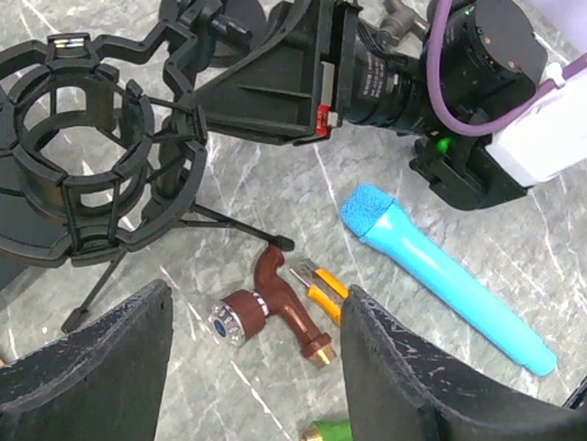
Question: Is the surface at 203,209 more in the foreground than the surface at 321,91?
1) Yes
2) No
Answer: 2) No

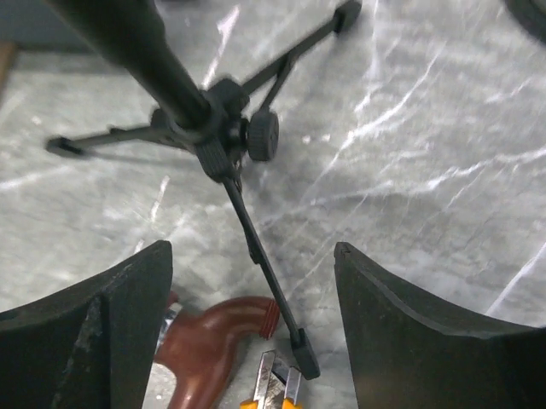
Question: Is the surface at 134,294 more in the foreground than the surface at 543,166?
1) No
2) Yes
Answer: 2) Yes

